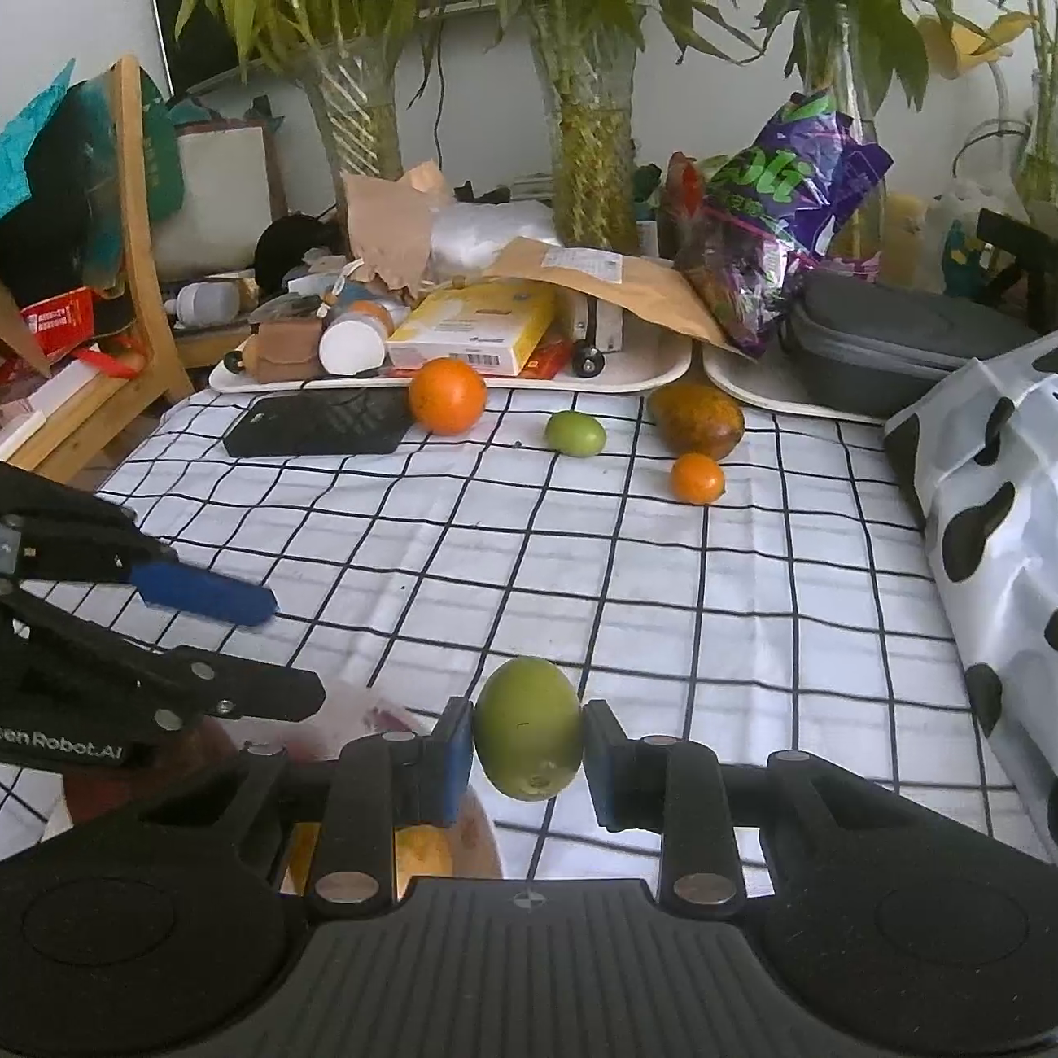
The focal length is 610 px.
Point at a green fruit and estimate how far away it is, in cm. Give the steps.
Pixel: (528, 706)
Opposite edges: (524, 657), (529, 800)
Apparent span = √((529 - 524)² + (800 - 657)²) = 143 px
Actual span ≈ 3.4 cm
Distance = focal length · actual span / apparent span = 610 · 3.4 / 143 = 14.5 cm
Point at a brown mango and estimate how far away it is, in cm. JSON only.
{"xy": [696, 417], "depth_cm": 34.0}
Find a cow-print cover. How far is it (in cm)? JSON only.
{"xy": [1039, 468], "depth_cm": 22.6}
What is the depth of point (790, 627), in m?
0.27
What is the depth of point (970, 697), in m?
0.22
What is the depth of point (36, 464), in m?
0.58
